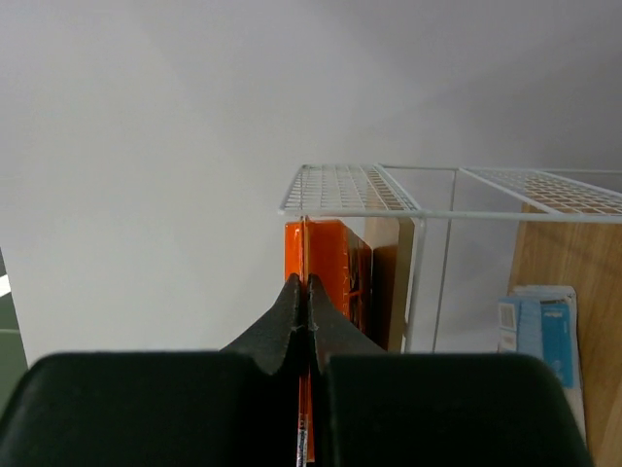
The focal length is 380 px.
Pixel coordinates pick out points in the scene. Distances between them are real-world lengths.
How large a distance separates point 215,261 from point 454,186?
0.346 m

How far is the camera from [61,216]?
21.25 inches

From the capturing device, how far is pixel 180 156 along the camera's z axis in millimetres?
507

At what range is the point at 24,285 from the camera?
1.886ft

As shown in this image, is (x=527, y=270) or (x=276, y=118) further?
(x=276, y=118)

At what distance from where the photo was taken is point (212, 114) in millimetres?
490

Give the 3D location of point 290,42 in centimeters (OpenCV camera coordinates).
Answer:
(-2.3, -23.5, 46.2)

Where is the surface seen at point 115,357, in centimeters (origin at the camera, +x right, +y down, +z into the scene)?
(-1.8, 1.1, 3.4)

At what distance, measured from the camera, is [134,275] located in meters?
0.561

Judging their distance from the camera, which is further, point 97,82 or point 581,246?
point 97,82

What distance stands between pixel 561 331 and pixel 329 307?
27.9 cm

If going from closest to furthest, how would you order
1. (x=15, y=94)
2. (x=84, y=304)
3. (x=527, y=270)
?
(x=527, y=270) → (x=15, y=94) → (x=84, y=304)

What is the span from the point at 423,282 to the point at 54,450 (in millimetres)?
545

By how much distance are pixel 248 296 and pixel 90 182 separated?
0.892ft

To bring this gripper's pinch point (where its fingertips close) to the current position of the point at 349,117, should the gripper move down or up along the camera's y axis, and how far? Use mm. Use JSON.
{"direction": "up", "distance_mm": 170}

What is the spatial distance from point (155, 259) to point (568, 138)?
0.579m

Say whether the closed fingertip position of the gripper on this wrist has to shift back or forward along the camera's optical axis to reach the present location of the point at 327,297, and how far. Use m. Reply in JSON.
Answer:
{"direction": "back", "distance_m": 0.028}

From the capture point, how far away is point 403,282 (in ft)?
0.714

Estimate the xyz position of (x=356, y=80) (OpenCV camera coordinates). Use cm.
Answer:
(5.8, -19.1, 46.9)

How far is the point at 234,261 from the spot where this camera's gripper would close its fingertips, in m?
0.412

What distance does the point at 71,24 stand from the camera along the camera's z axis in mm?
465

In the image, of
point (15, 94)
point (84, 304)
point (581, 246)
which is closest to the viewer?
point (581, 246)

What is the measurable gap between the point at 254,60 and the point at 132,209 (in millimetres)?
263

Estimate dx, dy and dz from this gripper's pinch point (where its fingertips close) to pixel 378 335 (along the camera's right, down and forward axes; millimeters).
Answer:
(48, 46, 102)

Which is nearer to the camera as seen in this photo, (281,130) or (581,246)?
(581,246)

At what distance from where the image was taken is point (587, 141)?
1.550 ft

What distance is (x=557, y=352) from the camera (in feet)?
0.985
